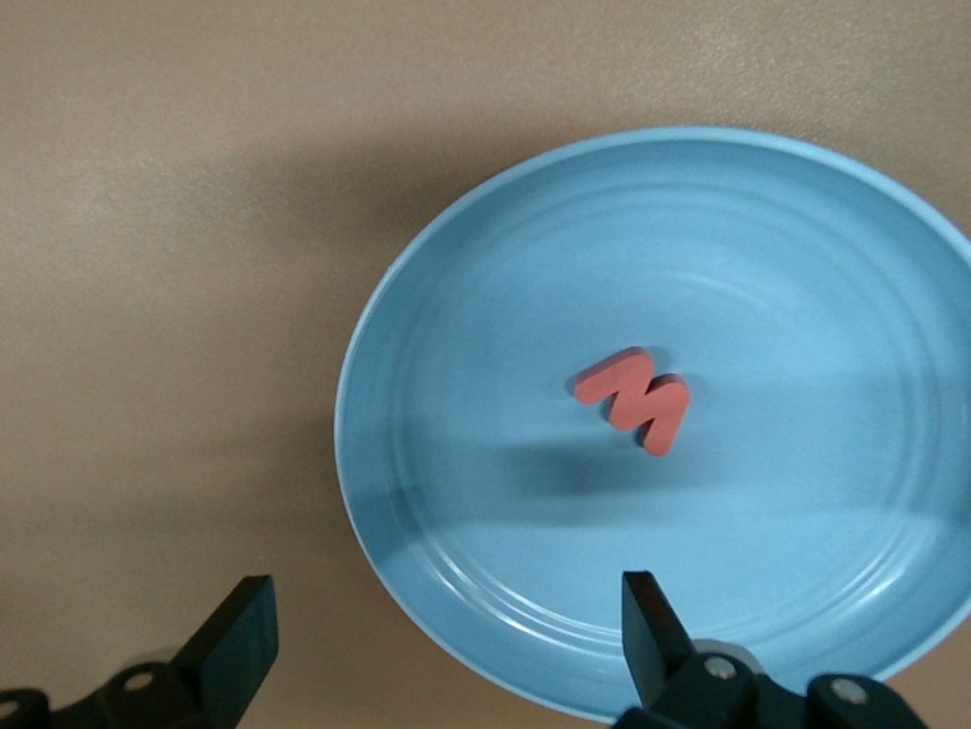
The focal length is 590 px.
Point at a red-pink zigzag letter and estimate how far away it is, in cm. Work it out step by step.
Position in the image: (653, 403)
Opposite edges: (597, 364), (678, 425)
Size in pixels = √((678 - 597)² + (425 - 364)²) = 101 px
True size ≈ 3.1 cm
Depth = focal length × true size / size in pixels = 590 × 3.1 / 101 = 18.1 cm
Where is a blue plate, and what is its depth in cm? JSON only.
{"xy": [780, 277], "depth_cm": 16.6}
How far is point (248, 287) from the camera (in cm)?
20.3
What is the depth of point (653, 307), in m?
0.176
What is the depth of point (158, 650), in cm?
27.4
